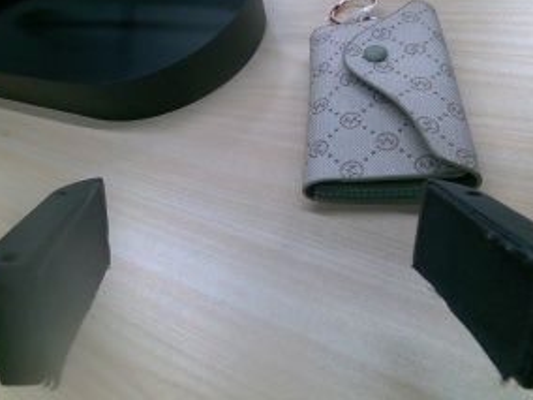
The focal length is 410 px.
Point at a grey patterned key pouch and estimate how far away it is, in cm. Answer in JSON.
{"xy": [389, 134], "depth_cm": 16.4}
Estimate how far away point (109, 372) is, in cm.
15.6
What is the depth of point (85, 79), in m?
0.279
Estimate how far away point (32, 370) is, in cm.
6.9
